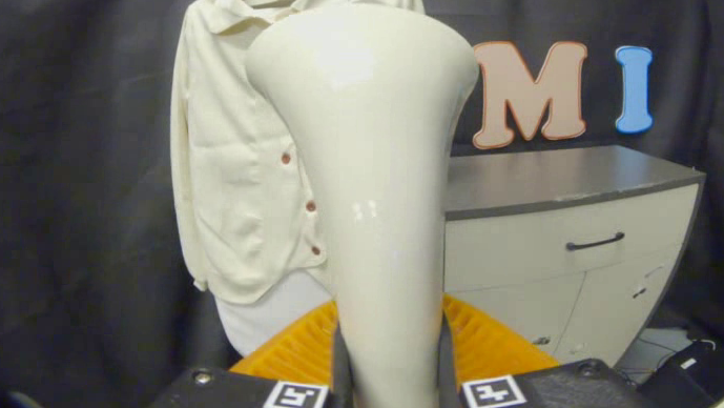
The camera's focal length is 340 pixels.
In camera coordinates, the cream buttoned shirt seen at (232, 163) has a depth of 49.8 centimeters.
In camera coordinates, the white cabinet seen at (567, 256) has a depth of 47.1 centimeters.
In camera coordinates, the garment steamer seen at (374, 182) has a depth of 10.6 centimeters.
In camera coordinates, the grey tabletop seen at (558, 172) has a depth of 54.6 centimeters.
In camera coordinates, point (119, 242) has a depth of 57.9 centimeters.
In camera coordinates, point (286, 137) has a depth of 47.8 centimeters.
